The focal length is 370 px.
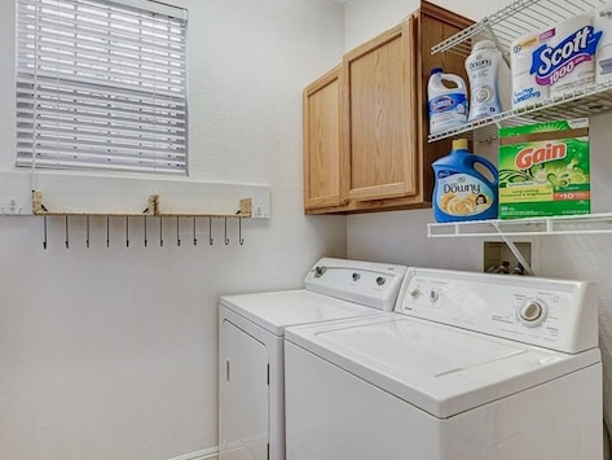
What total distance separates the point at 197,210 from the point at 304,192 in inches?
27.8

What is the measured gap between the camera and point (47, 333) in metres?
1.71

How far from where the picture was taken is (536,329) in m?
1.14

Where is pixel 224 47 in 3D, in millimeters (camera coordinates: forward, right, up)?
(2125, -476, 1061)

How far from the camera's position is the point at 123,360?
1.87m

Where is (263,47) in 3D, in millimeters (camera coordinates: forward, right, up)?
(2243, -263, 1116)

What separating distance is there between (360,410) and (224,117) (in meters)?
1.70

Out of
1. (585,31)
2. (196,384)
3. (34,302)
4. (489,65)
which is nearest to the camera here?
(585,31)

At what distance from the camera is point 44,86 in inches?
67.3

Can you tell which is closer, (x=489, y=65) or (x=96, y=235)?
(x=489, y=65)

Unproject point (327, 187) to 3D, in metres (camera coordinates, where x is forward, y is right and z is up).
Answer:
(2.13, 0.12, 0.25)

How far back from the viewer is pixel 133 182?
1.84 m

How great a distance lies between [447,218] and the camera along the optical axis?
56.3 inches

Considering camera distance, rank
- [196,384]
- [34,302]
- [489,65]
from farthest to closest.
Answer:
[196,384], [34,302], [489,65]

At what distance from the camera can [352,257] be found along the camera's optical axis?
2.48m

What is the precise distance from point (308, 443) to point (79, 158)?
1625 mm

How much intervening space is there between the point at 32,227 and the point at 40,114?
533 mm

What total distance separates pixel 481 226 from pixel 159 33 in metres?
1.89

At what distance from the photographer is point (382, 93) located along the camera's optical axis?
1.71 meters

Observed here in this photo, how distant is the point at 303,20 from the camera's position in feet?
7.79

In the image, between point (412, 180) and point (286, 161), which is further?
point (286, 161)

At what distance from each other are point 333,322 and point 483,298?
542 mm

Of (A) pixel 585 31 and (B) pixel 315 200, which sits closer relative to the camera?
(A) pixel 585 31
